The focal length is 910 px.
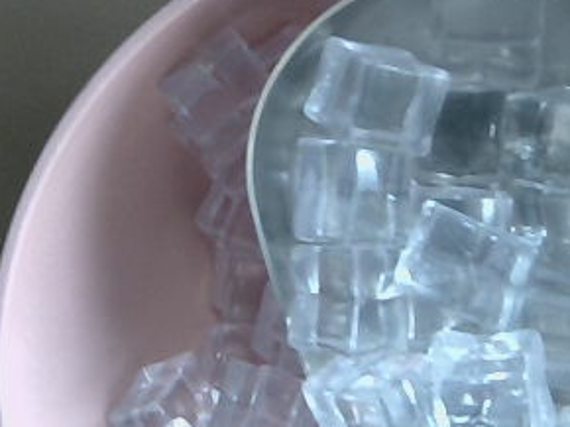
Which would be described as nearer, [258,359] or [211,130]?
[211,130]

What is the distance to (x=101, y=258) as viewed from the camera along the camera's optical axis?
9.69 inches

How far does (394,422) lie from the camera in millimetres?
219

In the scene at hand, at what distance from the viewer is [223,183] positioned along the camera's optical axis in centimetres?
25.6

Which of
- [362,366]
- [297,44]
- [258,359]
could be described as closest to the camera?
[297,44]

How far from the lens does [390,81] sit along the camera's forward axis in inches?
7.85

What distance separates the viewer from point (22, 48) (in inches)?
11.45

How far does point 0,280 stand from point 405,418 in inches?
3.89

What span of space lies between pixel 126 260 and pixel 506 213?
10.9cm

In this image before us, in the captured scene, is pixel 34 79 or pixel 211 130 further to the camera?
pixel 34 79

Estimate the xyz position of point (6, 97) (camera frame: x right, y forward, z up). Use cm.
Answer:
(-9.1, 29.3, 3.8)

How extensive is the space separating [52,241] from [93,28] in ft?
0.32

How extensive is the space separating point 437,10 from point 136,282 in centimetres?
12.1

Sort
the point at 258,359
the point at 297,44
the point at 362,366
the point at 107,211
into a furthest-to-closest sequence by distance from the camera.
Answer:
the point at 258,359 → the point at 107,211 → the point at 362,366 → the point at 297,44

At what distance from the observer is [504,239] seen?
206 mm

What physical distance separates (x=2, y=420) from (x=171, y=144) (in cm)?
8.6

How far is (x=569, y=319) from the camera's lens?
0.696ft

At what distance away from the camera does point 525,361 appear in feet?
0.70

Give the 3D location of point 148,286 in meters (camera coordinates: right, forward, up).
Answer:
(-0.040, 0.269, -0.021)

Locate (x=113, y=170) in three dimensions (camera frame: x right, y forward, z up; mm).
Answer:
(-44, 233, 11)

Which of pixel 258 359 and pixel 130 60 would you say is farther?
pixel 258 359

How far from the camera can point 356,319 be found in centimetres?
21.5
